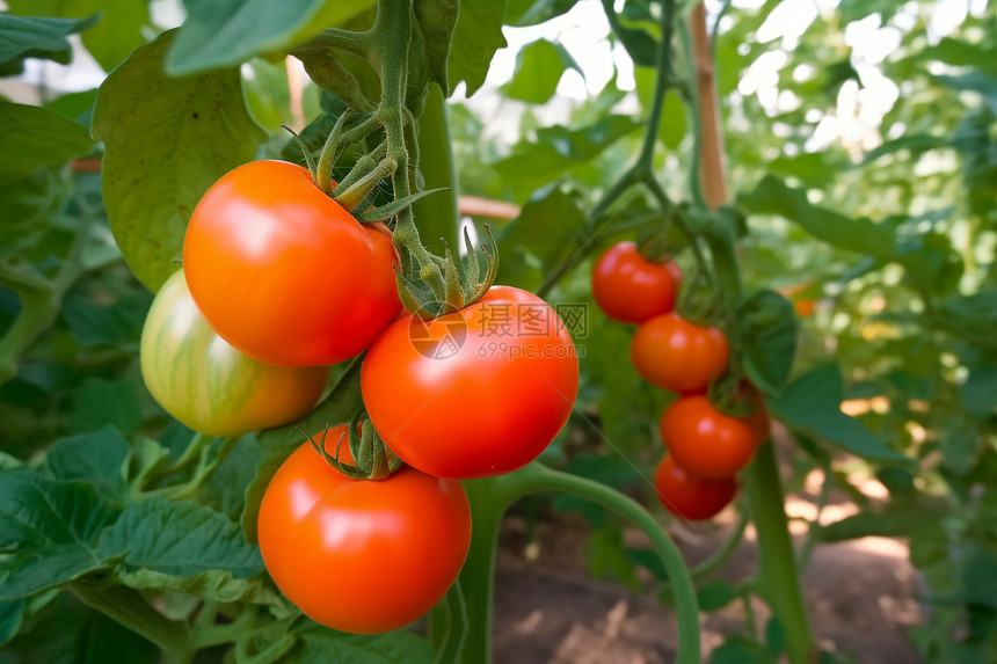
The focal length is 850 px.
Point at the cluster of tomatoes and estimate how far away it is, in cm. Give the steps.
Pixel: (413, 391)
Edge pixels: (204, 196), (465, 554)
Size in the image = sqrt((465 - 204)^2 + (554 - 196)^2) = 443 px
Real size: about 12.9 cm
Distance from the camera = focal length * real size / size in the image = 850 * 12.9 / 443 = 24.8 cm
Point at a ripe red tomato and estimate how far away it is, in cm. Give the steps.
Pixel: (472, 386)
Edge pixels: (370, 418), (574, 354)
Size in the image = sqrt((574 - 370)^2 + (418 - 354)^2) = 214 px
Real size: about 6.1 cm
Distance from the camera = focal length * real size / size in the image = 850 * 6.1 / 214 = 24.2 cm
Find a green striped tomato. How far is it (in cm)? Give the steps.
Pixel: (217, 372)
Edge pixels: (143, 330), (296, 418)
Size in the image = sqrt((296 - 143)^2 + (418 - 330)^2) = 177 px
Real size: about 6.4 cm
Distance from the camera = focal length * real size / size in the image = 850 * 6.4 / 177 = 30.7 cm
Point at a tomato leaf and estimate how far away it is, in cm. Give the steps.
Pixel: (165, 151)
Edge pixels: (139, 278), (172, 35)
Size in the image = sqrt((172 - 139)^2 + (278 - 35)^2) = 245 px
Real size: about 9.3 cm
Distance from the camera = focal length * real size / size in the image = 850 * 9.3 / 245 = 32.3 cm
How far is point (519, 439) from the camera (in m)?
0.243
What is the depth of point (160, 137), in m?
0.315
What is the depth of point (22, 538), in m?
0.317
